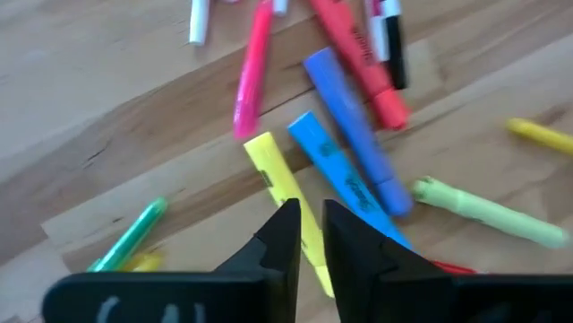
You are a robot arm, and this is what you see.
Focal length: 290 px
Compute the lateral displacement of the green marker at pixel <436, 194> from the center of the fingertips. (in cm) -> Right by 9.1 cm.
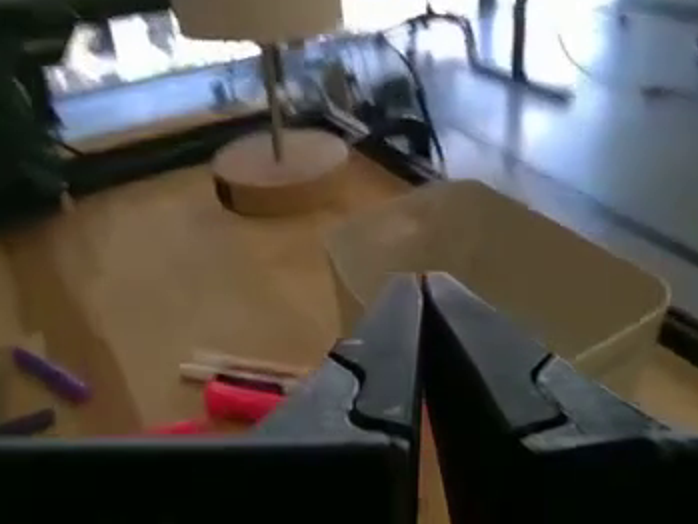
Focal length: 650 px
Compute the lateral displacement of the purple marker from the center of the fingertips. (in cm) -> Left by 23.6 cm.
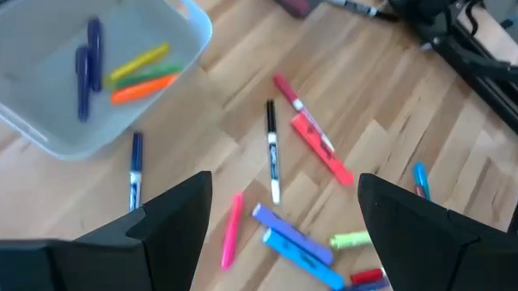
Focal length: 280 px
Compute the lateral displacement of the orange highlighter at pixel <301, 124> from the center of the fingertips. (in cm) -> Right by 3.7 cm.
